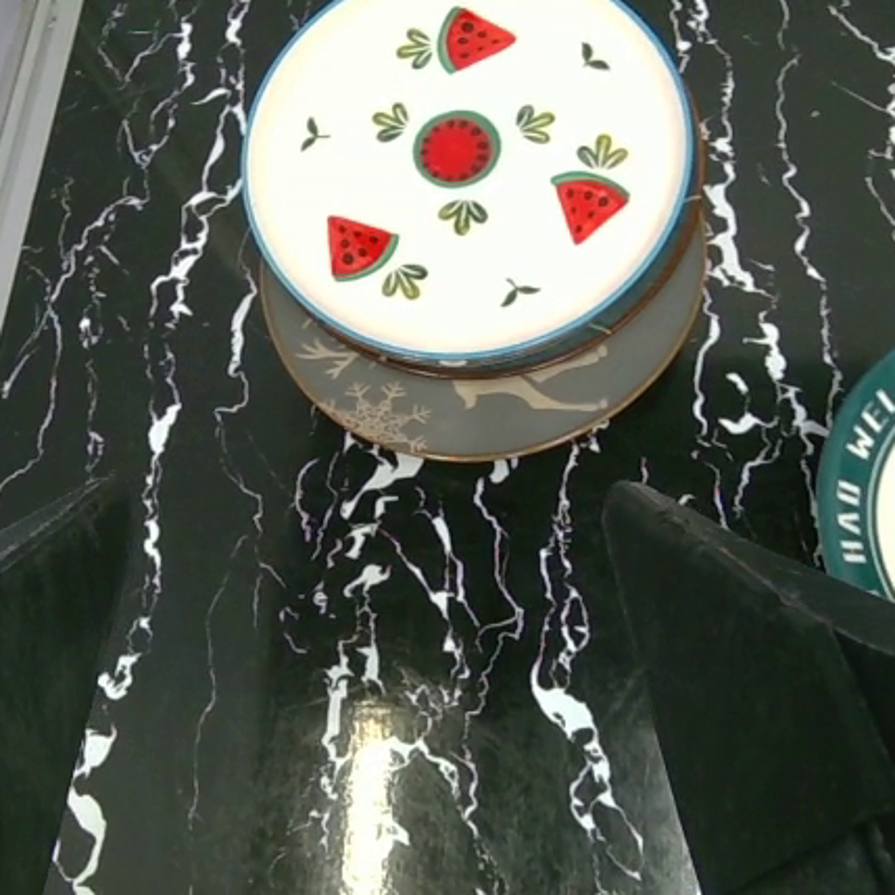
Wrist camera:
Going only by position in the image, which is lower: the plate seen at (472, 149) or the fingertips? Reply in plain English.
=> The fingertips are lower in the image.
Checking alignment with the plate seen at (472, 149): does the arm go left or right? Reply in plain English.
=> Relative to the end effector, the plate seen at (472, 149) falls on the right.
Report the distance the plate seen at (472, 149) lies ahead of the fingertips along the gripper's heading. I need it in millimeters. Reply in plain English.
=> The along-axis distance from the fingertips to the plate seen at (472, 149) works out to 258 millimetres.
